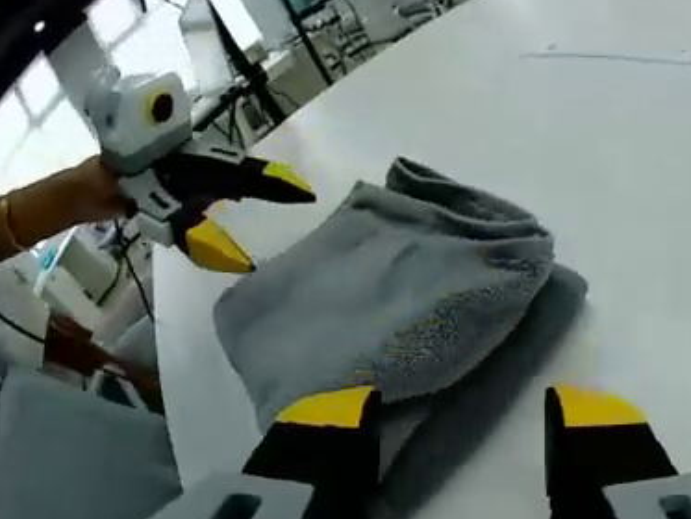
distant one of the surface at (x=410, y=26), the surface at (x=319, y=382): the surface at (x=410, y=26)
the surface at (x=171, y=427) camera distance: 31.1 cm
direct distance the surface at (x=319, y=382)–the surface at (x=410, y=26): 329.6 cm
